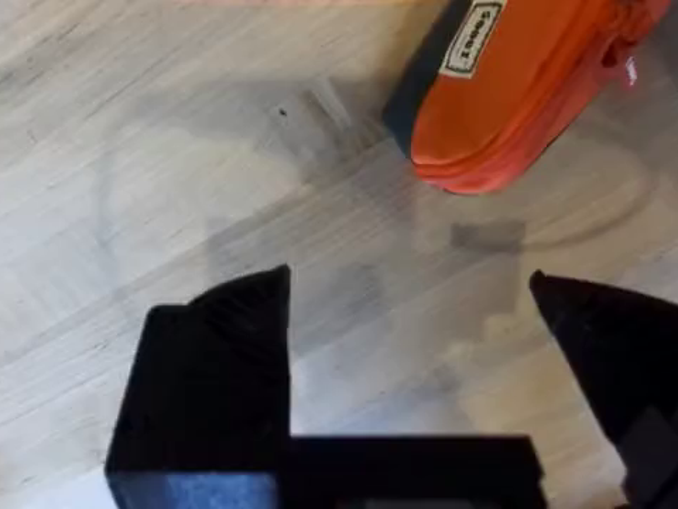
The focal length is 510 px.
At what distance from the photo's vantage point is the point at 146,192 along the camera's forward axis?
11.68 inches

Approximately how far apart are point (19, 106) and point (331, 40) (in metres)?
0.183

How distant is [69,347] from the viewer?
0.309 metres

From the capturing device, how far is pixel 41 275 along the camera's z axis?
0.299 meters

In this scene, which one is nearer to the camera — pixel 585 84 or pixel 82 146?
pixel 585 84

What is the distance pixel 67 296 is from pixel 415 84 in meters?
0.244

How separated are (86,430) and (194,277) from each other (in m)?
0.126

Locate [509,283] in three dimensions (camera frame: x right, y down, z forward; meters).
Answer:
(0.104, 0.018, 0.329)

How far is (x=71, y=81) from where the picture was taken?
28.2cm

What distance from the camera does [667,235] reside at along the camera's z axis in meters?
0.332

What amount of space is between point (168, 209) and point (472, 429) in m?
0.239

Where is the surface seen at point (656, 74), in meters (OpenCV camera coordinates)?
(0.182, -0.104, 0.315)

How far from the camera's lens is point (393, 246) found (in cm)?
31.8

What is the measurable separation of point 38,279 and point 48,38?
14.0cm

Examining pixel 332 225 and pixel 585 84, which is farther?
pixel 332 225

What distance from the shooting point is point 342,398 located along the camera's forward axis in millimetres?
332

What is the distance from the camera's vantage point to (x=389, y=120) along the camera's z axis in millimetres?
304

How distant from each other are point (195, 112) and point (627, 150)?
0.255 meters

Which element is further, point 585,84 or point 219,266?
point 219,266

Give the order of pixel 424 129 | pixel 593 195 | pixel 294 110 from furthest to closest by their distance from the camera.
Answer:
1. pixel 593 195
2. pixel 294 110
3. pixel 424 129

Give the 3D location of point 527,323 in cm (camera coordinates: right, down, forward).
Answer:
(11.7, 4.3, 33.4)

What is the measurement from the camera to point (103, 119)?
28.7 centimetres

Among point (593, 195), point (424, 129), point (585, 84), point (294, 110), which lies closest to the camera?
point (585, 84)
